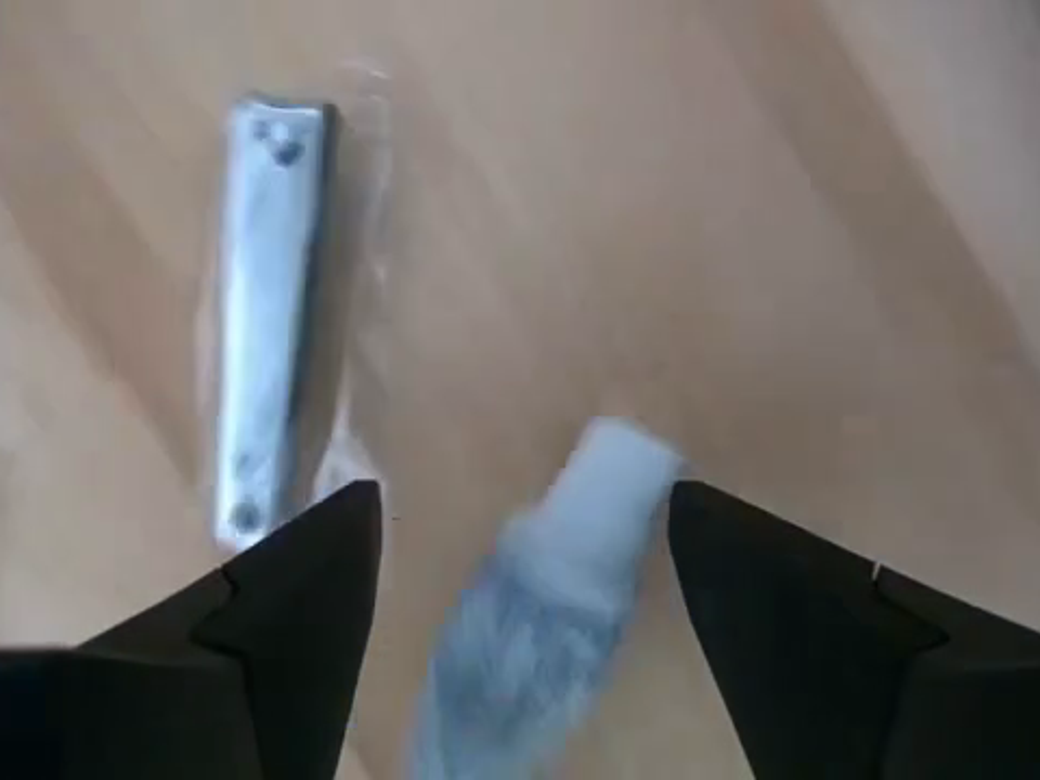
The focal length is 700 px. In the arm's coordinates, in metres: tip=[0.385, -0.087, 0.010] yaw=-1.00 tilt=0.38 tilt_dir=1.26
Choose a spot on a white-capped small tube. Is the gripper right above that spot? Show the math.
White-capped small tube: pixel (555, 568)
Spot straight below the gripper: (543, 503)
Error right in the image ≈ 0.003 m
Error up in the image ≈ -0.010 m
Image right, in the arm's axes = (cos(yaw), sin(yaw)) = (cos(-1.00), sin(-1.00)) = (0.540, -0.841)
Image up, in the arm's axes = (-sin(yaw), cos(yaw)) = (0.841, 0.540)
Move = error right * image right + error up * image up = 0.003 * (0.540, -0.841) + (-0.010) * (0.841, 0.540) = (-0.007, -0.008) m
Goal = tip + move = (0.385, -0.087) + (-0.007, -0.008) = (0.378, -0.095) m
Length of the move = sqrt((-0.007)^2 + (-0.008)^2) = 0.011 m
Lined up (within 0.02 m)? 0.011 < 0.02, so yes
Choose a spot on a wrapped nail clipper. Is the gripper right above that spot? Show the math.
Wrapped nail clipper: pixel (267, 317)
Spot straight below the gripper: (543, 503)
Error right in the image ≈ -0.046 m
Error up in the image ≈ 0.032 m
Image right, in the arm's axes = (cos(yaw), sin(yaw)) = (cos(-1.00), sin(-1.00)) = (0.540, -0.841)
Image up, in the arm's axes = (-sin(yaw), cos(yaw)) = (0.841, 0.540)
Move = error right * image right + error up * image up = -0.046 * (0.540, -0.841) + 0.032 * (0.841, 0.540) = (0.002, 0.056) m
Goal = tip + move = (0.385, -0.087) + (0.002, 0.056) = (0.387, -0.031) m
Length of the move = sqrt(0.002^2 + 0.056^2) = 0.056 m
Lined up (within 0.02 m)? 0.056 >= 0.02, so no
